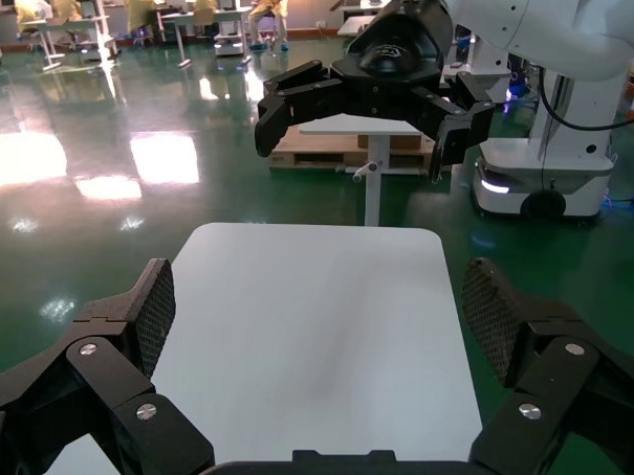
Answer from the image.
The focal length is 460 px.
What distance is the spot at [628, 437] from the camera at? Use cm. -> approximately 10.1 centimeters
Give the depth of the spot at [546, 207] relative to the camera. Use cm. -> approximately 185.2 centimeters
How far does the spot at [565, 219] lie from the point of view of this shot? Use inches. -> approximately 75.1 inches
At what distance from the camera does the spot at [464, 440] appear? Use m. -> approximately 0.593 meters
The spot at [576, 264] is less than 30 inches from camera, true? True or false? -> false
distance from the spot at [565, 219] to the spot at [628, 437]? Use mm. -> approximately 2035 millimeters
